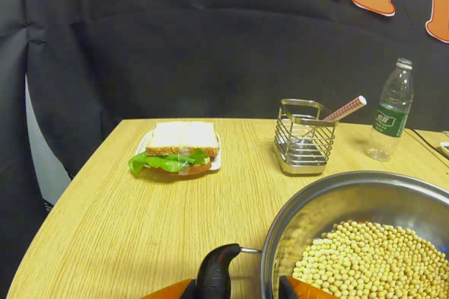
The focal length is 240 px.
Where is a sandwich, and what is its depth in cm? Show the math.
Location: (181, 151)
Endpoints: (145, 148), (219, 148)
Span in pixels = 219 - 145 = 74 px
Physical span: about 10.7 cm
Distance = focal length * physical span / span in pixels = 240 * 10.7 / 74 = 34.7 cm
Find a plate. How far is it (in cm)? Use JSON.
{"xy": [215, 168], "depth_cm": 36.3}
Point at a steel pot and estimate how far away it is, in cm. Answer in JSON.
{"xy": [377, 196], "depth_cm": 24.6}
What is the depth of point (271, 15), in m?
0.487
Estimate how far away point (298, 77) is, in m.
0.608
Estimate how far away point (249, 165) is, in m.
0.389
